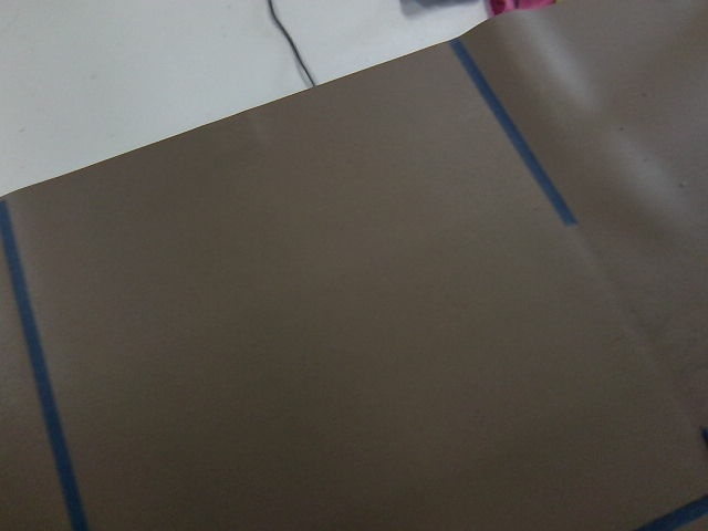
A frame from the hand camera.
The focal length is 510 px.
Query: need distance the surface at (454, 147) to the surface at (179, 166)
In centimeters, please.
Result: roughly 22.0 cm
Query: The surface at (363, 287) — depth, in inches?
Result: roughly 14.9 in
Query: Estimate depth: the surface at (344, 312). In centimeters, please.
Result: roughly 37.2 cm
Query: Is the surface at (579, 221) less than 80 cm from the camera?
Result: yes
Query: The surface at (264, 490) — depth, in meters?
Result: roughly 0.335 m
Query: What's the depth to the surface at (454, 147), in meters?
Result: roughly 0.413 m
